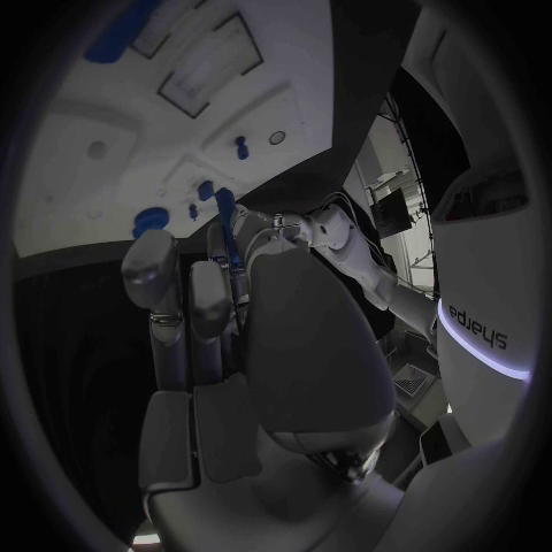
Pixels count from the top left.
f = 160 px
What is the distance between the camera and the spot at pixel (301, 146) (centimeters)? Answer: 20.8
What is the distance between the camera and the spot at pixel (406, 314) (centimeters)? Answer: 36.9
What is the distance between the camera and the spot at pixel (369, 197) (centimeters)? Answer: 146.7
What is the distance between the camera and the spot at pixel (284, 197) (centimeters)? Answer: 40.4
